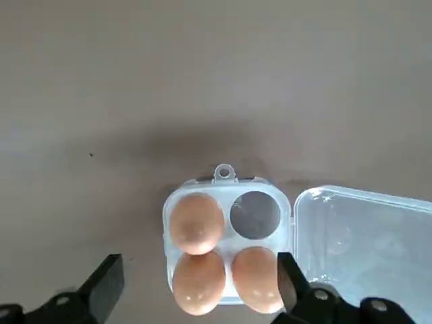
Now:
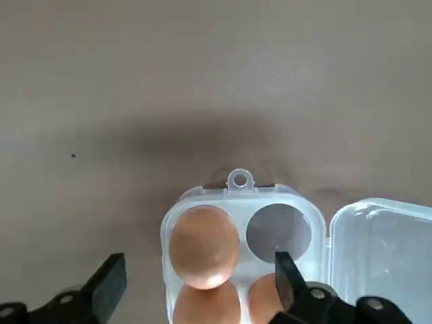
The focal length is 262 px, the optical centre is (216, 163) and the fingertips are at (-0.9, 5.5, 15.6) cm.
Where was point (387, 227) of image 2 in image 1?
[338, 208]
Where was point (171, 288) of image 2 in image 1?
[170, 257]
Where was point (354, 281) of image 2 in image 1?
[315, 252]
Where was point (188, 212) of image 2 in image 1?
[184, 198]
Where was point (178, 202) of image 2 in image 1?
[176, 190]
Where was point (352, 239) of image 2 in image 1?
[312, 218]
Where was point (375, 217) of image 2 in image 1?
[329, 201]
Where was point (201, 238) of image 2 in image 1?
[194, 218]
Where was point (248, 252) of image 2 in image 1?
[232, 230]
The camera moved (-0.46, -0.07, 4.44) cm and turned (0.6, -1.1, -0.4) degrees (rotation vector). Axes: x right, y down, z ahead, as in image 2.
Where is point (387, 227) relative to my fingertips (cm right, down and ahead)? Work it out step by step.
In image 1: (338, 208)
Lens distortion: small
Corrected for the turn = (338, 208) rotated by (-0.6, 1.1, 0.4) degrees = (344, 212)
Disparity in x = 344 − 387 = -43 px
Pixels from centre = 344 − 216 = 128 px
Depth = (focal length × move right − pixels from centre × move ahead) / disparity = (262 × (-0.46) − 128 × 4.44) / (-43) = (-120.52 − 568.32) / (-43) = -688.84 / (-43) = 16.0 cm
Right of the camera = (x − centre x) × depth / focal length = (387 − 216) × 16.0 / 262 = 10.4 cm
Down from the camera = (y − centre y) × depth / focal length = (227 − 163) × 16.0 / 262 = 3.9 cm
Offset = (right, down, depth) − fingertips = (10.4, 3.9, 16.0) − (-0.9, 5.5, 15.6) = (11.3, -1.6, 0.4) cm
Would closing now pinch that exact spot? no
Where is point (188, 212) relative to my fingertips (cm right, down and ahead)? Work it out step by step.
In image 1: (184, 198)
Lens distortion: small, but there's too little parallax to triangulate reliably
Estimated depth ≈ 15.5 cm
Right of the camera = (x − centre x) × depth / focal length = (188 − 216) × 15.5 / 262 = -1.7 cm
Down from the camera = (y − centre y) × depth / focal length = (212 − 163) × 15.5 / 262 = 2.9 cm
Offset = (right, down, depth) − fingertips = (-1.7, 2.9, 15.5) − (-0.9, 5.5, 15.6) = (-0.8, -2.6, -0.1) cm
Would closing now pinch that exact spot? no
